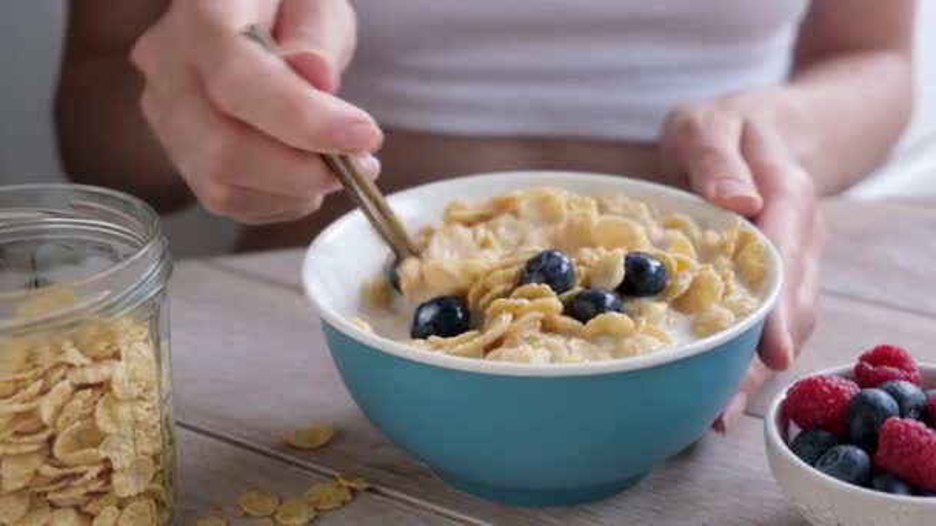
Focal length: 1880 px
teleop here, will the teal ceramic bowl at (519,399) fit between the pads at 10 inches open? Yes
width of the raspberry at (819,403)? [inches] 0.9
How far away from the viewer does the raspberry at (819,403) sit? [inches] 22.7
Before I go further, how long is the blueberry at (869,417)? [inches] 0.7
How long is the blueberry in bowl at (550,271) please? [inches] 0.7
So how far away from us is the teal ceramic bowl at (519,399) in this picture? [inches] 22.3
